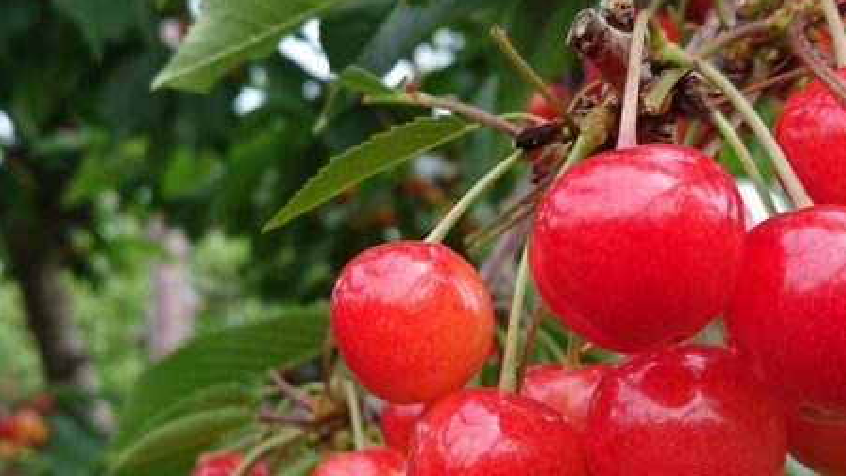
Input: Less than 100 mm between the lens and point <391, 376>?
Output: No.
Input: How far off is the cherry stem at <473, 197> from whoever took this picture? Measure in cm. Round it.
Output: 17
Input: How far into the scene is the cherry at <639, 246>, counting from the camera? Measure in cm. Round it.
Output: 14
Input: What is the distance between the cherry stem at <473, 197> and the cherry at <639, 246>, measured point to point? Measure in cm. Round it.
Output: 3
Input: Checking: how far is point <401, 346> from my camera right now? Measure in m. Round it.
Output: 0.16
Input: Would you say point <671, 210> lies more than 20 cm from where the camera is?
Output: No.
